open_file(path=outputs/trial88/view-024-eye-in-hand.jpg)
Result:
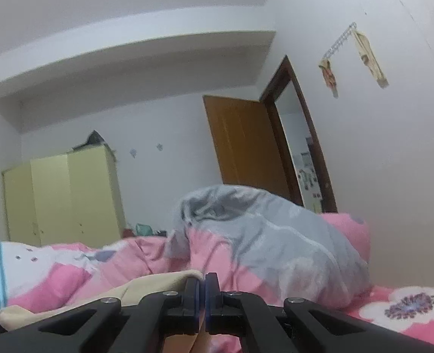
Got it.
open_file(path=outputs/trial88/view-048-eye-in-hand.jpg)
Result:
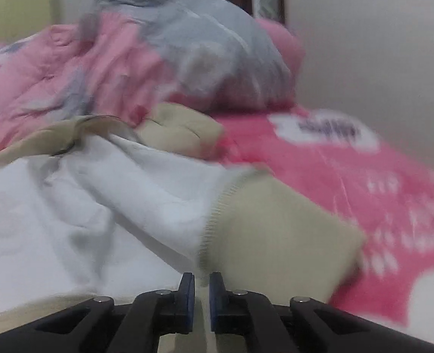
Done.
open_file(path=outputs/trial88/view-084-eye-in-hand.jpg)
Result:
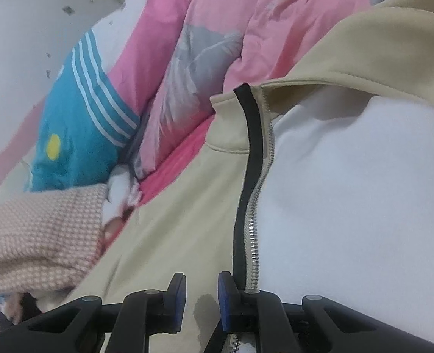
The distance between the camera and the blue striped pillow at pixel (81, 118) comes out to 0.52 m.
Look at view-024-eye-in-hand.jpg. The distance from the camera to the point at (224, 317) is 0.08 m.
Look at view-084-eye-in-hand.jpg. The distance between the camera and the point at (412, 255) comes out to 0.07 m.
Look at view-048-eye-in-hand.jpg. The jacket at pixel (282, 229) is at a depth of 0.16 m.
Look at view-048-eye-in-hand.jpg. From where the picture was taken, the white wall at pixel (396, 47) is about 0.96 m away.
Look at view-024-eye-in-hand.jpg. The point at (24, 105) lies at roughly 2.52 m from the camera.
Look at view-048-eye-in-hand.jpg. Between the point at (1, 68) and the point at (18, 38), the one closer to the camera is the point at (1, 68).
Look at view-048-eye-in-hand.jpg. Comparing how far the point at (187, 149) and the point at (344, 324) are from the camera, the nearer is the point at (344, 324).
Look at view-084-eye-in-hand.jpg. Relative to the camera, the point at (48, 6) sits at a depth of 1.47 m.
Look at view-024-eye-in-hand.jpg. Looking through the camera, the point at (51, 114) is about 2.56 m away.
